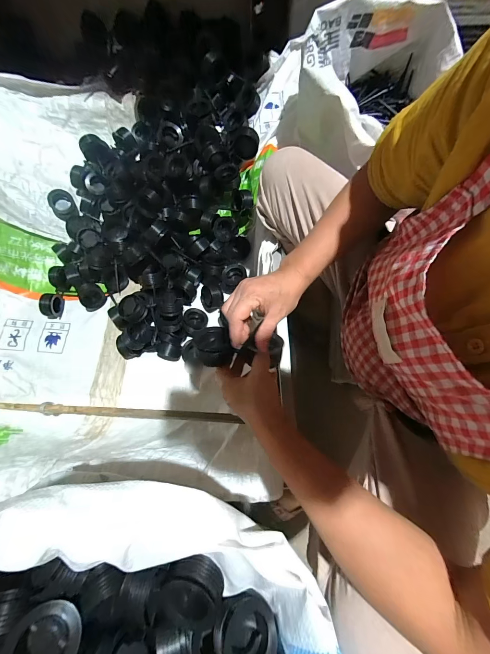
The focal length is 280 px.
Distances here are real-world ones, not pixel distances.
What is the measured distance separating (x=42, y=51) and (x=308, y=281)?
3.585 feet

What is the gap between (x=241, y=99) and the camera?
69.0cm

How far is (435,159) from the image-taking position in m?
0.238

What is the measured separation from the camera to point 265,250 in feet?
1.829

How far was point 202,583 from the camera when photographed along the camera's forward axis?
0.897ft

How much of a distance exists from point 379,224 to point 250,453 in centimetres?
39.9

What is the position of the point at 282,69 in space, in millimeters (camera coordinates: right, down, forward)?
(86, -586, 631)

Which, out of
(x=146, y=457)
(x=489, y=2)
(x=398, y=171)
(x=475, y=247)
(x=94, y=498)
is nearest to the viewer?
(x=475, y=247)

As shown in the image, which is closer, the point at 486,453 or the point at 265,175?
the point at 486,453

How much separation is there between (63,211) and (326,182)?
0.680 meters

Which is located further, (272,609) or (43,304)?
(43,304)

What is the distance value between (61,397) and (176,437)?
33.2 cm

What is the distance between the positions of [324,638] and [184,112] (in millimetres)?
967

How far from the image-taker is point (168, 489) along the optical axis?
0.261 metres

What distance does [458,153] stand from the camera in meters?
0.202

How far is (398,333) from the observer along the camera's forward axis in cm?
25.8

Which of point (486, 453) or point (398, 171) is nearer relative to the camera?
point (486, 453)

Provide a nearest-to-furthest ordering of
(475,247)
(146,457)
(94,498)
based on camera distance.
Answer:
(475,247), (94,498), (146,457)

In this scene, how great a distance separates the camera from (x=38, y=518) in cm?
22.2

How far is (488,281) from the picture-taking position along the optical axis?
0.199 meters

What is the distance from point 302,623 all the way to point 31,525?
0.240 metres

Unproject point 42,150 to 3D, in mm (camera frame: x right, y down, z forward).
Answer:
(-539, -469, 734)

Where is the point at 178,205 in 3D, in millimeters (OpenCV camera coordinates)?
(-164, -298, 681)
